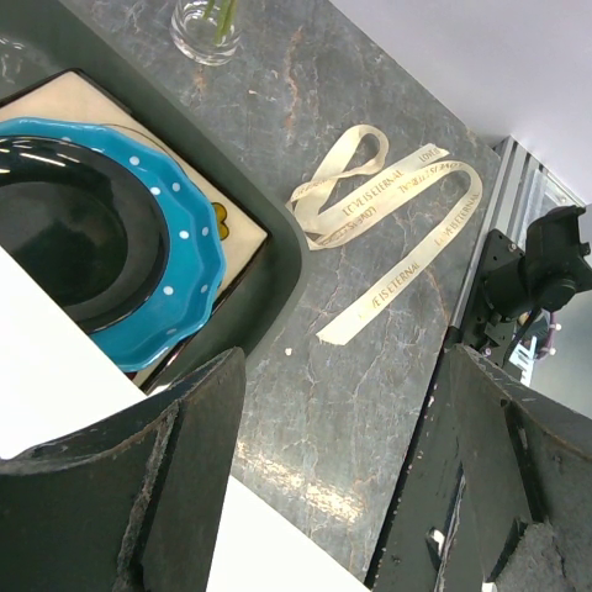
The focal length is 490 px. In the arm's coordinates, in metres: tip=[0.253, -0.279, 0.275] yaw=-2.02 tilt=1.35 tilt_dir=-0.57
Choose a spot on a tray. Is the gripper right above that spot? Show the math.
Tray: at (6, 49)
Going straight down, the gripper lands at: (181, 456)
Error right in the picture ≈ -0.187 m
Error up in the picture ≈ 0.302 m
Picture right, in the arm's axes = (cos(yaw), sin(yaw)) = (cos(-2.02), sin(-2.02)) = (-0.434, -0.901)
Picture up, in the arm's axes = (-sin(yaw), cos(yaw)) = (0.901, -0.434)
Move = error right * picture right + error up * picture up = -0.187 * (-0.434, -0.901) + 0.302 * (0.901, -0.434) = (0.353, 0.037) m
Goal = tip + move = (0.253, -0.279) + (0.353, 0.037) = (0.606, -0.242) m
Distance to move = sqrt(0.353^2 + 0.037^2) = 0.355 m
Lined up (within 0.02 m)? 0.355 >= 0.02, so no
